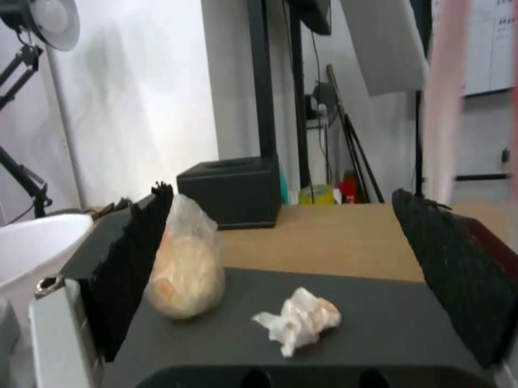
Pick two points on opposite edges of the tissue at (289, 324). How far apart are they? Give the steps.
Physical span ≈ 7.3 cm
Endpoints: (269, 338), (328, 301)
Apparent span = √((328 − 269)² + (338 − 301)²) = 70 px
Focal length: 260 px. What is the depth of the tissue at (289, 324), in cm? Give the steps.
Depth = focal length × physical span / apparent span = 260 × 7.3 / 70 = 27.1 cm
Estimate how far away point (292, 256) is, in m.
0.418
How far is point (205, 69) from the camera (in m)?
0.644
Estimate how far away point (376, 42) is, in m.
1.452
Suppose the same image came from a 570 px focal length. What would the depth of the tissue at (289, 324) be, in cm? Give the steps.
Depth = focal length × physical span / apparent span = 570 × 7.3 / 70 = 59.4 cm
